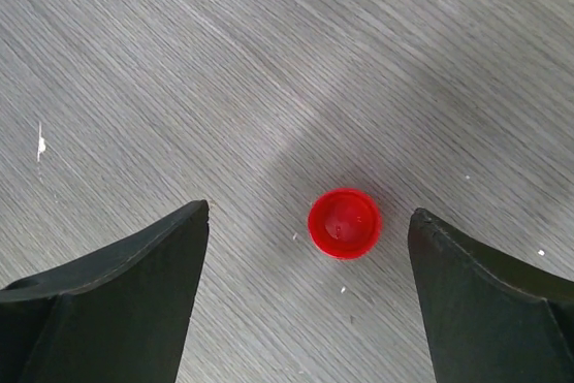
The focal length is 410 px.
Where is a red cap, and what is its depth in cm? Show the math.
Position in the image: (345, 218)
Edges: (320, 198), (370, 248)
Span in the image = sqrt((370 - 320)^2 + (248 - 198)^2) = 71 px
True span ≈ 3.2 cm
Depth = focal length * true span / span in the image = 410 * 3.2 / 71 = 18.5 cm
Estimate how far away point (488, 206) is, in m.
0.173
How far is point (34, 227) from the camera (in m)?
0.245
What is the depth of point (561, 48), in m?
0.162
